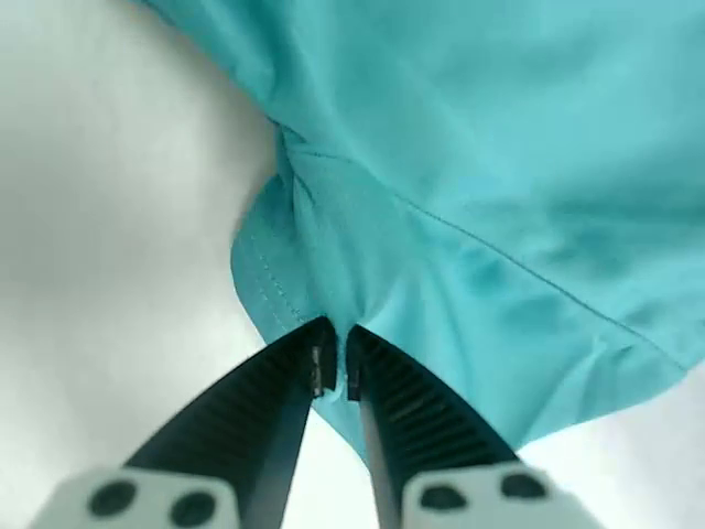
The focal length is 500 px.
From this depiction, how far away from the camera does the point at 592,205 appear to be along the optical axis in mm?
143

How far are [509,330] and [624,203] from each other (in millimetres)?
49

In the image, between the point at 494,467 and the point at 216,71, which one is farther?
the point at 216,71

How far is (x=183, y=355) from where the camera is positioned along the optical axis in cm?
16.7

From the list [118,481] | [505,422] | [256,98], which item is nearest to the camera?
[118,481]

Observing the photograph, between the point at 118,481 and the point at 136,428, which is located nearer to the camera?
the point at 118,481

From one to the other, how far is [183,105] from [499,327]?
114 millimetres

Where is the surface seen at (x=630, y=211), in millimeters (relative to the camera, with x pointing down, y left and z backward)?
(-16, -77, -144)

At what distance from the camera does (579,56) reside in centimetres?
12.9

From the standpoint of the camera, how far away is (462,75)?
130 millimetres

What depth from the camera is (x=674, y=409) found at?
0.568ft

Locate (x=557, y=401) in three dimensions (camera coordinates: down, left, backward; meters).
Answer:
(0.044, -0.062, -0.161)

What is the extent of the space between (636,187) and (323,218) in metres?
0.089

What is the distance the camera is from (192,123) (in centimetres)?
14.1

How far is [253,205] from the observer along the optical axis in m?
0.148

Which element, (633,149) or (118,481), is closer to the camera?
(118,481)

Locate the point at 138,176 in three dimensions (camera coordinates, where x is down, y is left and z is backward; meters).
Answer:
(-0.026, 0.066, -0.147)

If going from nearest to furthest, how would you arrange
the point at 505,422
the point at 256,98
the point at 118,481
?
the point at 118,481 < the point at 256,98 < the point at 505,422

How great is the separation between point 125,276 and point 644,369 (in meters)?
0.167

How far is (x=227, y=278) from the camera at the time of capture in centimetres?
15.7

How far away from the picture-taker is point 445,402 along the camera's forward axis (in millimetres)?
99

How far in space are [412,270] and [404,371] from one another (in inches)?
1.56

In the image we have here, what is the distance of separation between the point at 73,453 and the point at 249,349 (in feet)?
0.263
